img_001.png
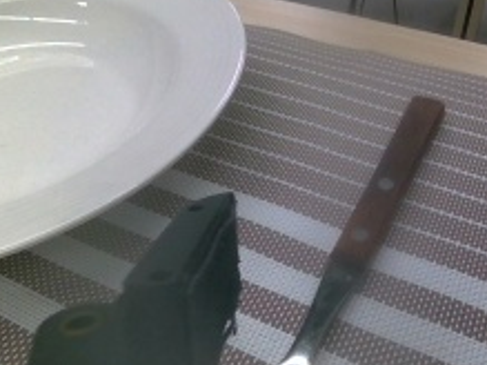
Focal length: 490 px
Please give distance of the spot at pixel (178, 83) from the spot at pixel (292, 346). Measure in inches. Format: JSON {"estimate_in": 4.5}
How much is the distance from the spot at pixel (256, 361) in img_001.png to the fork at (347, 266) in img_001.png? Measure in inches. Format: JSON {"estimate_in": 1.6}
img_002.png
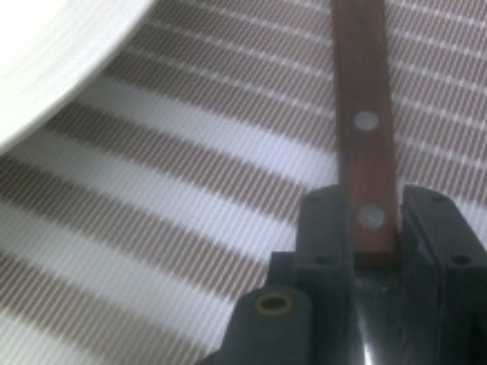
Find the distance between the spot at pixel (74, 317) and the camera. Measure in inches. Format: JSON {"estimate_in": 4.5}
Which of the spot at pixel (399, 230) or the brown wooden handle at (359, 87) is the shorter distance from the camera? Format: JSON {"estimate": "spot at pixel (399, 230)"}
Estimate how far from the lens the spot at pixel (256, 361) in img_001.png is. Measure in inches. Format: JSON {"estimate_in": 5.6}
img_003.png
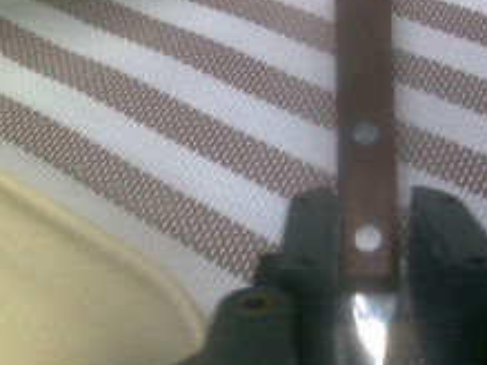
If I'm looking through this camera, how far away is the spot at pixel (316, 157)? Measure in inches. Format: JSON {"estimate_in": 4.9}
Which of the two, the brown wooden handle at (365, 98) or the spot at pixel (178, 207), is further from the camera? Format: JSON {"estimate": "spot at pixel (178, 207)"}
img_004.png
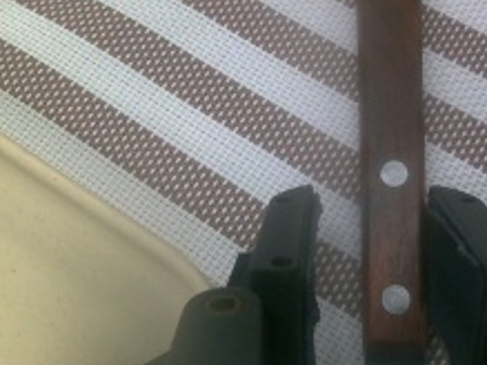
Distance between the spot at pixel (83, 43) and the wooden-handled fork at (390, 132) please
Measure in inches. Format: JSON {"estimate_in": 3.4}
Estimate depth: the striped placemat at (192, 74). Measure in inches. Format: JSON {"estimate_in": 5.0}
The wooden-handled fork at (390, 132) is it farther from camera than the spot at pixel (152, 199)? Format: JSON {"estimate": false}
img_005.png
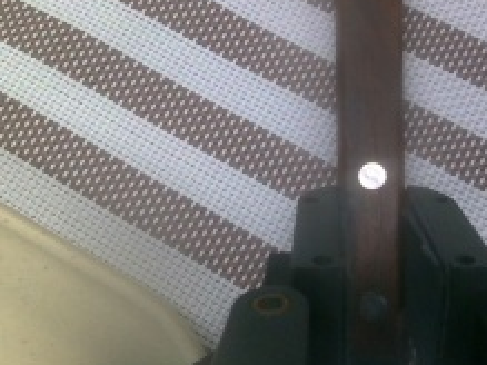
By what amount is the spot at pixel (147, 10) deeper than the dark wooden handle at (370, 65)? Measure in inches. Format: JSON {"estimate_in": 1.5}
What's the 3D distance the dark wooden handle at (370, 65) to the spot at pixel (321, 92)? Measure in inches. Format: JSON {"estimate_in": 1.0}
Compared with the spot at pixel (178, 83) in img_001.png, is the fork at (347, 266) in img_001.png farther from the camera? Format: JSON {"estimate": false}
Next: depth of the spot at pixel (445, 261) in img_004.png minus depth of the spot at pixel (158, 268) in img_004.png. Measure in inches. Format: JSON {"estimate_in": -1.3}
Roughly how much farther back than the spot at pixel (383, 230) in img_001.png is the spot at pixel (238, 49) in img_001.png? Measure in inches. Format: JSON {"estimate_in": 1.4}
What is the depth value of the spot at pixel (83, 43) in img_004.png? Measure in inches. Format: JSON {"estimate_in": 5.4}
